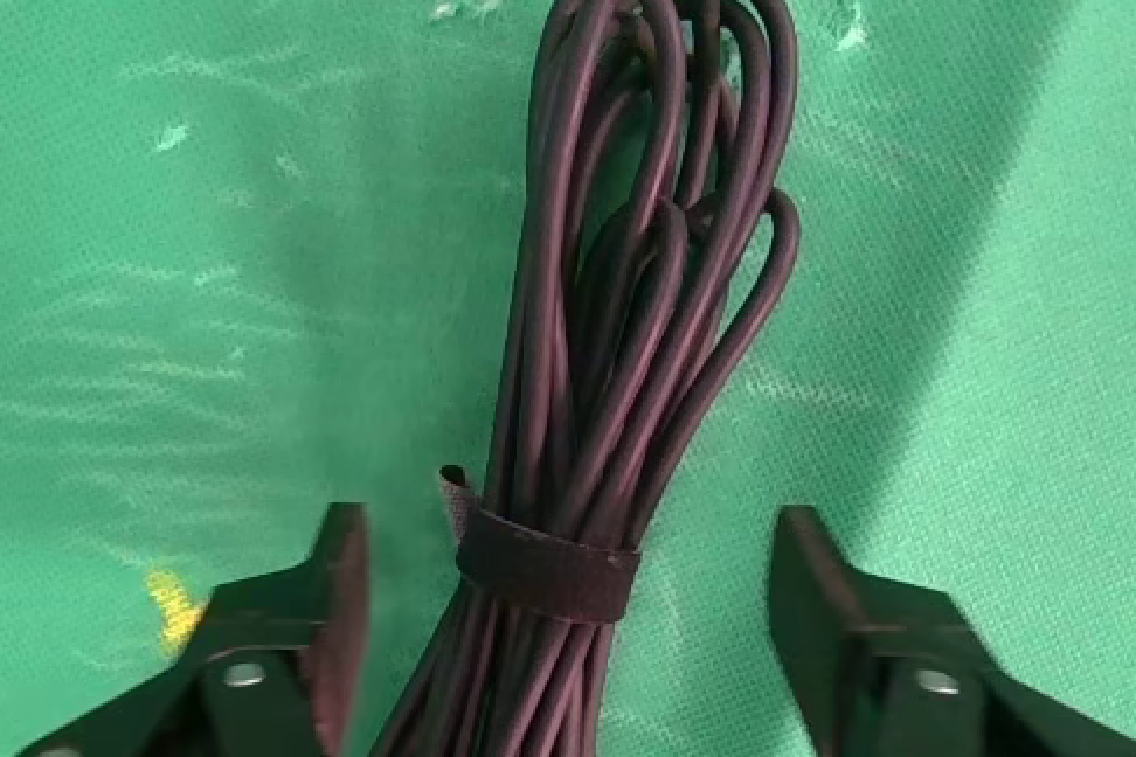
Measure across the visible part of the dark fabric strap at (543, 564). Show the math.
Real size: about 3.0 cm
Opposite edges: (452, 522), (628, 604)
Size in the image = sqrt((628 - 452)^2 + (604 - 522)^2) = 194 px
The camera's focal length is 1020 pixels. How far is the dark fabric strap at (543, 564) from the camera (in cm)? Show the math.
Depth = focal length * real size / size in the image = 1020 * 3.0 / 194 = 15.8 cm
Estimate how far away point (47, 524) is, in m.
0.175
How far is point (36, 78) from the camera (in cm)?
16.0
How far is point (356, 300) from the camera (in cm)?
16.9
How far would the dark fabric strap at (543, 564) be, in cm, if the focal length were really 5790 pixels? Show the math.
Depth = focal length * real size / size in the image = 5790 * 3.0 / 194 = 89.5 cm
